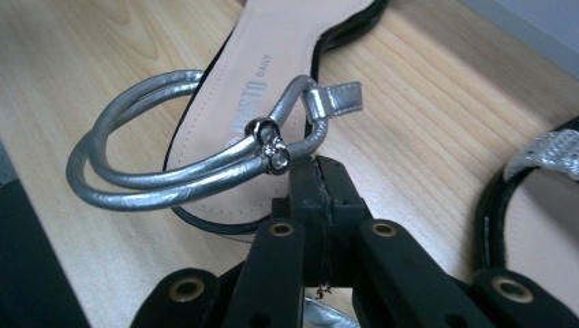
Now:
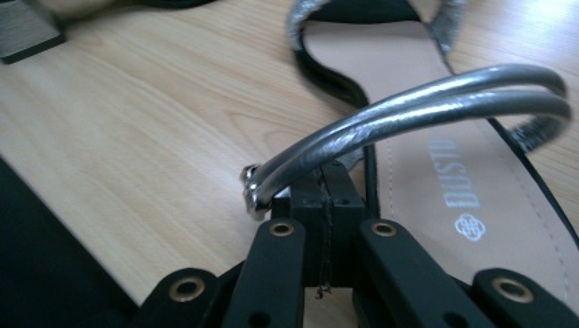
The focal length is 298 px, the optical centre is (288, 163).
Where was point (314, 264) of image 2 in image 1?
on the gripper
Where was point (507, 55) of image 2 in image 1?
out of view
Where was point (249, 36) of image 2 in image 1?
[387, 154]
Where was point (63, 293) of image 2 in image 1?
out of view
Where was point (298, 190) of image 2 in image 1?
on the gripper
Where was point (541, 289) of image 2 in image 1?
on the gripper
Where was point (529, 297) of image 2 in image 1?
on the gripper
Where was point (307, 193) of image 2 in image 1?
on the gripper
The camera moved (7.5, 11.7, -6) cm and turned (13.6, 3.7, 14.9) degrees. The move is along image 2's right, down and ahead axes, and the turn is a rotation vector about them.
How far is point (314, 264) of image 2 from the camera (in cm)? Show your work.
Match in image 1: it moves with the camera, so can't triangulate
Depth ≈ 7.8 cm
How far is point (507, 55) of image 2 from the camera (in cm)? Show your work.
Match in image 1: out of view, so can't triangulate
Depth ≈ 18.8 cm
